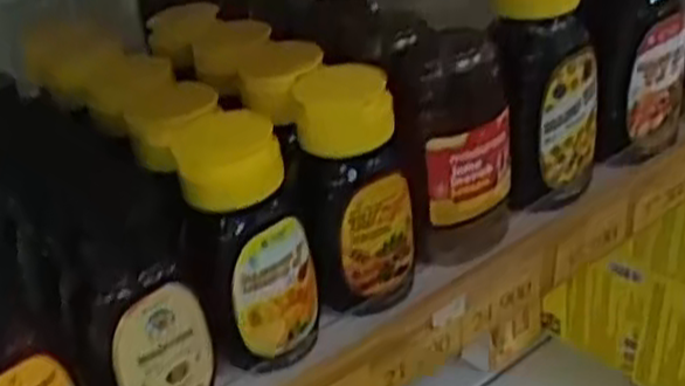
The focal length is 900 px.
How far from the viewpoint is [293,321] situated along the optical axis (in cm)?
36.3

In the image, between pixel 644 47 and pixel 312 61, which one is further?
pixel 644 47

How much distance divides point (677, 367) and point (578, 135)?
0.279 metres

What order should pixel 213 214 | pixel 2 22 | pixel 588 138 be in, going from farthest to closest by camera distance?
pixel 2 22 → pixel 588 138 → pixel 213 214

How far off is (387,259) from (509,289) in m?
0.067

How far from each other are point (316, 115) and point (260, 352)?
98 mm

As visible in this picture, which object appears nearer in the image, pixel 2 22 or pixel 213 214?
pixel 213 214

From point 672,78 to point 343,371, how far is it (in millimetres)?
232

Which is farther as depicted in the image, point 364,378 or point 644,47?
point 644,47

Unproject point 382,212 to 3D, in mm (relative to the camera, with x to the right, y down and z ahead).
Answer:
(16, 8, 368)

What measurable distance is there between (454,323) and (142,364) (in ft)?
0.456

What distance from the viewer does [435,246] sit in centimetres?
40.5

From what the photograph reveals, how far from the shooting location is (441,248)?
0.406 metres

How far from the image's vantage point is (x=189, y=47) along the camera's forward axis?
417 millimetres

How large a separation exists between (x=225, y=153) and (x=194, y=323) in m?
0.065

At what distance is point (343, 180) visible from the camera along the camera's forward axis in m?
0.353

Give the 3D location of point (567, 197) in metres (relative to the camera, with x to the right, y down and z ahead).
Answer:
(0.109, 0.002, 0.439)

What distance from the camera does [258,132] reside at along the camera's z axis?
331 millimetres

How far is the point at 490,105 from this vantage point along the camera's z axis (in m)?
0.390

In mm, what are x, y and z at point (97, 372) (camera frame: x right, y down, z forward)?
(-91, 67, 332)

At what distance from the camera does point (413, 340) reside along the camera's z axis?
1.245 feet

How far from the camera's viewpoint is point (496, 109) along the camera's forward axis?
15.43 inches

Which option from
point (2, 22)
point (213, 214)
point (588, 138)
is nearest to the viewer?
point (213, 214)
